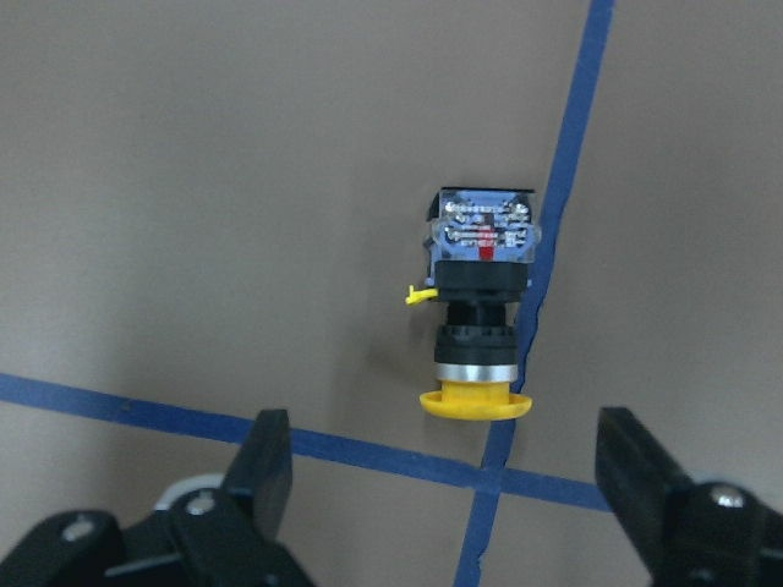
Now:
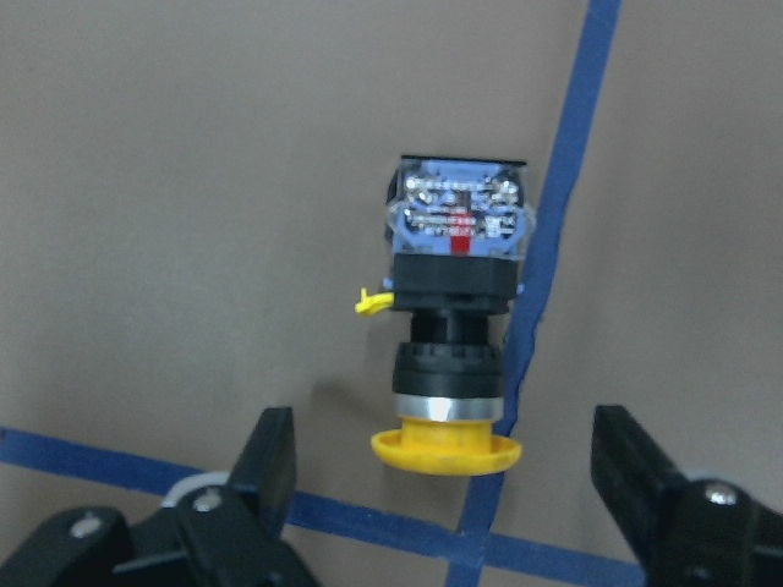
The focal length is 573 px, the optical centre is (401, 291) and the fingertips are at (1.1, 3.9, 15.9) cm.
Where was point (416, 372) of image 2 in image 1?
[454, 347]
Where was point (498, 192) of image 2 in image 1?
[513, 213]
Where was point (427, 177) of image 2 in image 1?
[461, 203]
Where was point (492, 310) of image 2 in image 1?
[509, 300]
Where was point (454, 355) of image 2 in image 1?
[483, 334]
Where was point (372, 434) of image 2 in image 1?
[420, 393]
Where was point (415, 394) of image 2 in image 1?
[452, 363]
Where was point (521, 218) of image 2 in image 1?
[531, 231]
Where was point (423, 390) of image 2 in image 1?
[459, 360]
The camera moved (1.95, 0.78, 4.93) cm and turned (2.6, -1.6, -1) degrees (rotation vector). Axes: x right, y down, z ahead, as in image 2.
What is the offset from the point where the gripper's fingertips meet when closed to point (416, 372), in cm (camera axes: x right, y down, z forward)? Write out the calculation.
Same point in image 1: (454, 347)
Lens distortion: small
With the camera's turn undone = (454, 347) rotated by (-2.6, 1.6, 1) degrees = (469, 375)
Disparity in x = 469 − 416 = 53 px
Pixels from centre = 469 − 401 = 68 px
Depth = (focal length × move right − pixels from centre × move ahead) / disparity = (573 × 1.95 − 68 × 4.93) / 53 = (1117.35 − 335.24) / 53 = 782.11 / 53 = 14.8 cm
Right of the camera = (x − centre x) × depth / focal length = (416 − 401) × 14.8 / 573 = 0.4 cm
Down from the camera = (y − centre y) × depth / focal length = (372 − 291) × 14.8 / 573 = 2.1 cm
From the fingertips = (right, down, depth) − fingertips = (0.4, 2.1, 14.8) − (1.1, 3.9, 15.9) = (-0.7, -1.8, -1.1) cm
Is that point where the fingertips would close? no
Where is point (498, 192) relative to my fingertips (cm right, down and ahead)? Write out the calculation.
Same point in image 1: (513, 213)
Lens distortion: small
With the camera's turn undone = (513, 213) rotated by (-2.6, 1.6, 1) degrees = (530, 241)
Disparity in y = 241 − 192 = 49 px
Pixels from centre = 241 − 291 = -50 px
Depth = (focal length × move down − pixels from centre × move ahead) / disparity = (573 × 0.78 − (-50) × 4.93) / 49 = (446.94 − (-246.5)) / 49 = 693.44 / 49 = 14.2 cm
Right of the camera = (x − centre x) × depth / focal length = (498 − 401) × 14.2 / 573 = 2.4 cm
Down from the camera = (y − centre y) × depth / focal length = (192 − 291) × 14.2 / 573 = -2.5 cm
From the fingertips = (right, down, depth) − fingertips = (2.4, -2.5, 14.2) − (1.1, 3.9, 15.9) = (1.3, -6.4, -1.7) cm
Is that point where the fingertips would close? no
